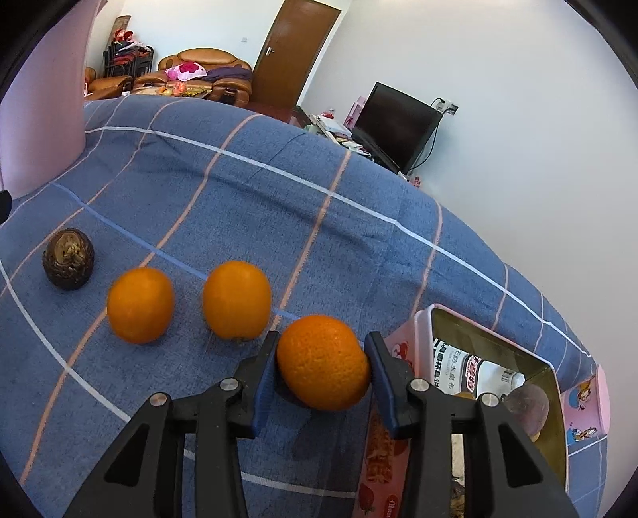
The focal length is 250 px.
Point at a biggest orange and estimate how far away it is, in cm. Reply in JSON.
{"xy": [323, 361], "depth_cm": 8.9}
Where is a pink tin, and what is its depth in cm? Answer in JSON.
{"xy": [423, 323], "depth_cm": 11.6}
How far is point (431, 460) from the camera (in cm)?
4.2
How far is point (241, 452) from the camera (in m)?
0.08
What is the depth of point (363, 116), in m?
1.58
